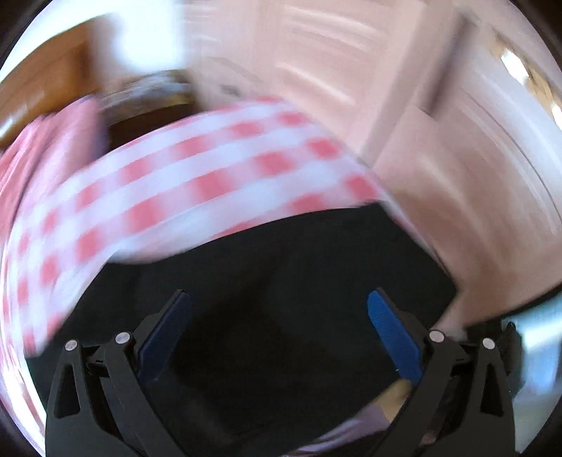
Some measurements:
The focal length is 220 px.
Operator: Depth of pixel (117, 315) from the viewer in mm? Roughly is fine.
Robot: 180 millimeters
Operator: What distance is pixel (383, 194) from the camera at in mm? Roughly is fine.
Robot: 354 millimeters
Operator: checking depth order, pixel (335, 329) or pixel (344, 55) nearer the camera?
Robot: pixel (335, 329)
Operator: Which lies at the greater depth: pixel (252, 286) or pixel (391, 150)?
Robot: pixel (391, 150)
Operator: I'd like the distance from the camera to pixel (305, 99). Use mm. Roughly is fine.
Robot: 461 millimeters
Operator: Pixel (252, 286) is how far from pixel (117, 315) in mm? Roughly is fine.
Robot: 163 millimeters
